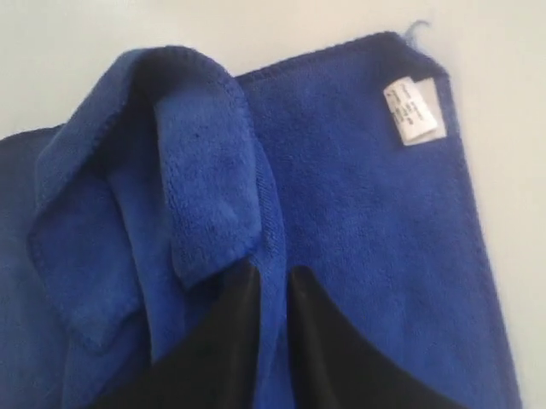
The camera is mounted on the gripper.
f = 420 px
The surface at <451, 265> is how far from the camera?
16.4 cm
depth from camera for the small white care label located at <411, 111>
17.7 cm
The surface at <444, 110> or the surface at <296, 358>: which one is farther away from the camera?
the surface at <444, 110>
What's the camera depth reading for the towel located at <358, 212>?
18.1 cm
